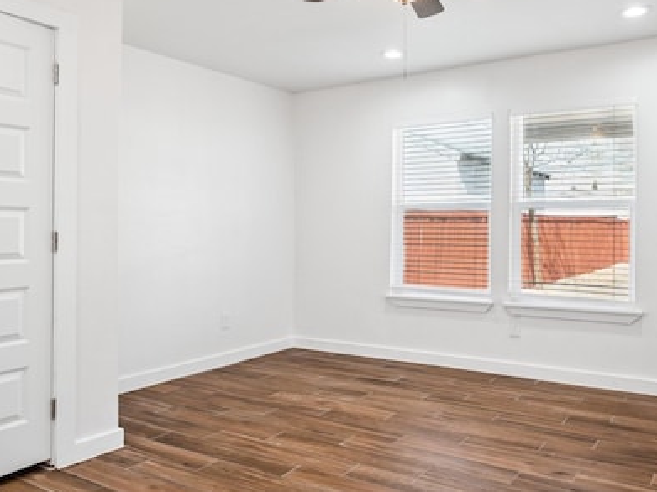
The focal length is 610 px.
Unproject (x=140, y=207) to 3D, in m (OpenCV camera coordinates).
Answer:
(-1.40, -0.29, 4.67)

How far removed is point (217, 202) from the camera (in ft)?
17.4

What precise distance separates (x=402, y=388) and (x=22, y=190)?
284 cm

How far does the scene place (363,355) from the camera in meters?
5.64

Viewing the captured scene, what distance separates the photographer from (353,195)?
18.7 ft

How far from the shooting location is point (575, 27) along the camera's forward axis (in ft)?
12.9

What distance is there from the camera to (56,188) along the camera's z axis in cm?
308

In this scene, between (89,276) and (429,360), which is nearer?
(89,276)

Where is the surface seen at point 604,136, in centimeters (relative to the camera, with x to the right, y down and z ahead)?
(207, -82, 439)

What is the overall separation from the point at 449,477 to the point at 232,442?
4.07 feet

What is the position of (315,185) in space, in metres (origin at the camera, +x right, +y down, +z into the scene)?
(-0.12, -0.59, 5.96)

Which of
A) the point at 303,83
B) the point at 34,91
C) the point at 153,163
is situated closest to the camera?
the point at 34,91

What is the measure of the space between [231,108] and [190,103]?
456 mm

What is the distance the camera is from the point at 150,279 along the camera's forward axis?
473cm

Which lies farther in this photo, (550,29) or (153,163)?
(153,163)

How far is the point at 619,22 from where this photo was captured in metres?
3.82

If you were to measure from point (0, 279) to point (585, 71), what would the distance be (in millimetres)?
4032

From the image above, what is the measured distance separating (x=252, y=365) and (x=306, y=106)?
8.28 feet

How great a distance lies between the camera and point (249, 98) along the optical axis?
18.3 ft

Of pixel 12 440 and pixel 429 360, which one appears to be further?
pixel 429 360

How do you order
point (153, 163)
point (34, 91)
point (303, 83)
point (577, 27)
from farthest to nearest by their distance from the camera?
point (303, 83) → point (153, 163) → point (577, 27) → point (34, 91)

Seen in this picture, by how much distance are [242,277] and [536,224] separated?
259 centimetres

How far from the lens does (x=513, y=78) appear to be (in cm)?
476
